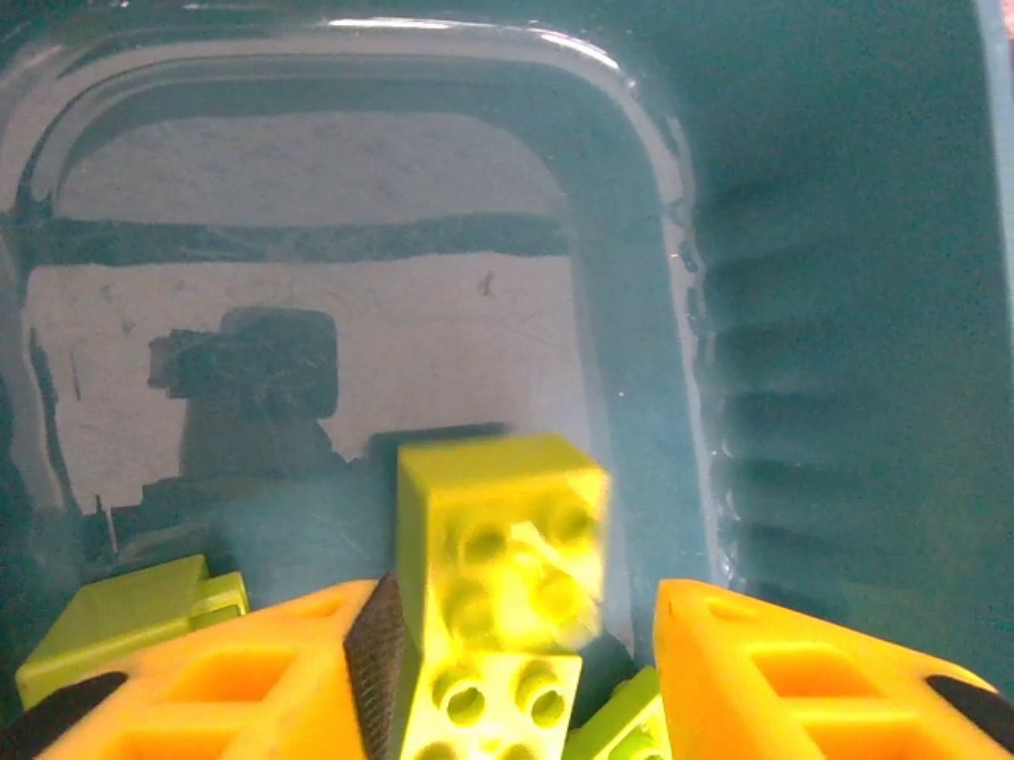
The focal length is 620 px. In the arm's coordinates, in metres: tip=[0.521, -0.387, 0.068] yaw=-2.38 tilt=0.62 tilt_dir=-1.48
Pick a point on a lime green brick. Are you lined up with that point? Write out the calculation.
Lime green brick: at (499, 554)
Spot straight below the gripper: (490, 589)
Offset right in the image ≈ 0.002 m
Offset up in the image ≈ 0.006 m
Image right, in the arm's axes = (cos(yaw), sin(yaw)) = (cos(-2.38), sin(-2.38)) = (-0.724, -0.690)
Image up, in the arm's axes = (-sin(yaw), cos(yaw)) = (0.690, -0.724)
Move = offset right × image right + offset up × image up = 0.002 × (-0.724, -0.690) + 0.006 × (0.690, -0.724) = (0.003, -0.006) m
Target = tip + move = (0.521, -0.387) + (0.003, -0.006) = (0.524, -0.393) m
Distance to move = √(0.003² + (-0.006)²) = 0.007 m
Lined up (within 0.02 m)? 0.007 < 0.02, so yes
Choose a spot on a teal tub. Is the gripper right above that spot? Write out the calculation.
Teal tub: at (824, 317)
Spot straight below the gripper: (490, 589)
Offset right in the image ≈ 0.065 m
Offset up in the image ≈ 0.048 m
Image right, in the arm's axes = (cos(yaw), sin(yaw)) = (cos(-2.38), sin(-2.38)) = (-0.724, -0.690)
Image up, in the arm's axes = (-sin(yaw), cos(yaw)) = (0.690, -0.724)
Move = offset right × image right + offset up × image up = 0.065 × (-0.724, -0.690) + 0.048 × (0.690, -0.724) = (-0.014, -0.080) m
Target = tip + move = (0.521, -0.387) + (-0.014, -0.080) = (0.507, -0.467) m
Distance to move = √((-0.014)² + (-0.080)²) = 0.081 m
Lined up (within 0.02 m)? 0.081 ≥ 0.02, so no
